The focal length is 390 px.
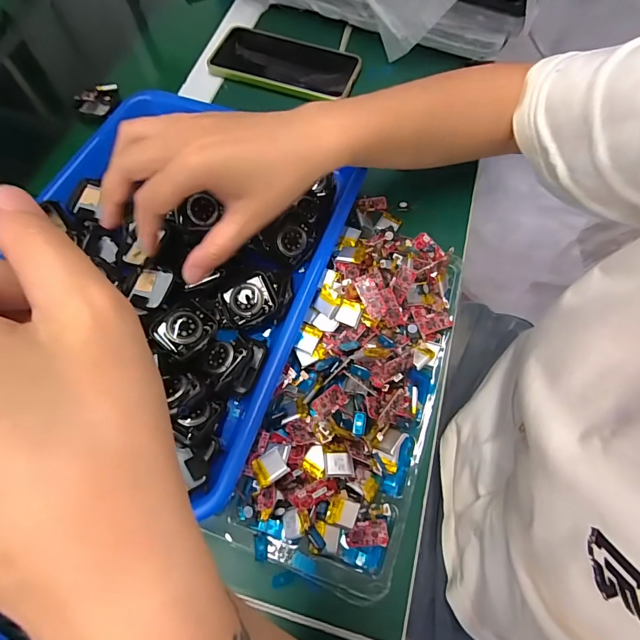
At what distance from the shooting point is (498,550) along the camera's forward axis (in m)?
0.351

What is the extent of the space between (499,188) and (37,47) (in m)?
1.607

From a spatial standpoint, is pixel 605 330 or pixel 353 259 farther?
pixel 353 259

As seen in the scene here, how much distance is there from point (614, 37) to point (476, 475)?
129.7 centimetres

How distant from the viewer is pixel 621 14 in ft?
3.265

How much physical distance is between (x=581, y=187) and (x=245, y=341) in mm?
263

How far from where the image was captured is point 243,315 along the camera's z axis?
11.47 inches

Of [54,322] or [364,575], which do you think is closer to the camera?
[54,322]

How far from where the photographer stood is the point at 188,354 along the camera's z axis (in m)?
0.276

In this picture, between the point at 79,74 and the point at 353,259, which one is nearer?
the point at 353,259

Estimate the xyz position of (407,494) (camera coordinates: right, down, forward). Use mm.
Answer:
(59, 118, 265)

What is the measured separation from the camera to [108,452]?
0.088 m

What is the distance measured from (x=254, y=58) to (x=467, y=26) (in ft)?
0.908

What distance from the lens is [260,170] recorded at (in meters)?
0.243

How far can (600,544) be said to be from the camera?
0.182 meters

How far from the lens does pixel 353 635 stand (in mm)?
246

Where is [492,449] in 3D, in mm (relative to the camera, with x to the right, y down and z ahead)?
(169, 126, 384)

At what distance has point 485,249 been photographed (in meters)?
0.663

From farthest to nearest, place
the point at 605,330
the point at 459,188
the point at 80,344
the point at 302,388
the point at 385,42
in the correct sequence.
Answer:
the point at 385,42
the point at 459,188
the point at 302,388
the point at 605,330
the point at 80,344

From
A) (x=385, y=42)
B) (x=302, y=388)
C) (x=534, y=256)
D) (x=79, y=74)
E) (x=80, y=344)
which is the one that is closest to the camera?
(x=80, y=344)

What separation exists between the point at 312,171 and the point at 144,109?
24.4 centimetres

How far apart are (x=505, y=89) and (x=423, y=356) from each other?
21.5 centimetres

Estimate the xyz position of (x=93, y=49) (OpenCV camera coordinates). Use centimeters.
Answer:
(-81.1, -97.1, 142.1)
